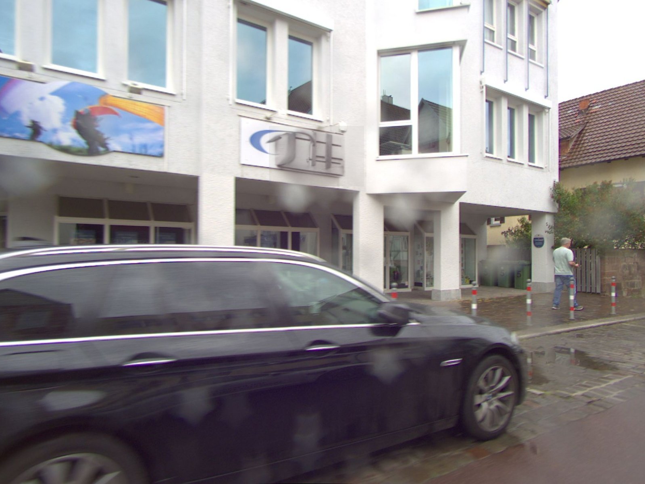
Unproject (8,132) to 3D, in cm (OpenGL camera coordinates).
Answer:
(-520, 174, -637)

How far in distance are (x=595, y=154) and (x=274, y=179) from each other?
770 inches

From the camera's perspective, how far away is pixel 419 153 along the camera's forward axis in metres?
10.0

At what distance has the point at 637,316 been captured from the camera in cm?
968

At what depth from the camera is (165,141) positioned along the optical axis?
775 cm

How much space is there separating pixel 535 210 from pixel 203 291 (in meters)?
15.3

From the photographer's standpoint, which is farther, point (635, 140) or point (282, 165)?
point (635, 140)

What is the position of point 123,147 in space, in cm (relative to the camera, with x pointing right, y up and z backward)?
(-375, 171, -731)

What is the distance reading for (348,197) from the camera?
12.4m

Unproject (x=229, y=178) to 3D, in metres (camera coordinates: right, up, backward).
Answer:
(-1.95, 1.29, -8.27)

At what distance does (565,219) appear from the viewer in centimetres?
1469

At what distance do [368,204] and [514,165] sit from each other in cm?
672

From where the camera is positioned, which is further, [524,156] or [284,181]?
[524,156]

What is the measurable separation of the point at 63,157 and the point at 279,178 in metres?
4.16

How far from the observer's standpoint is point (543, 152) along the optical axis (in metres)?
15.1

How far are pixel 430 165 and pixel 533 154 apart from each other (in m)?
7.36

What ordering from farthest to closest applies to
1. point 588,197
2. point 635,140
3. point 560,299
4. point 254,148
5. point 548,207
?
1. point 635,140
2. point 548,207
3. point 588,197
4. point 560,299
5. point 254,148

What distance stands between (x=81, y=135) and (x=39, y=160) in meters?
1.15

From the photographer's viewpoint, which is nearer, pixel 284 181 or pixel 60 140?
pixel 60 140

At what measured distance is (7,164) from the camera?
764 centimetres

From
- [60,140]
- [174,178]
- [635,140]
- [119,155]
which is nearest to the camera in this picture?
[60,140]

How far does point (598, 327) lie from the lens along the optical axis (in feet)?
26.7

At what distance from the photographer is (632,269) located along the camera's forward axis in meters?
15.7
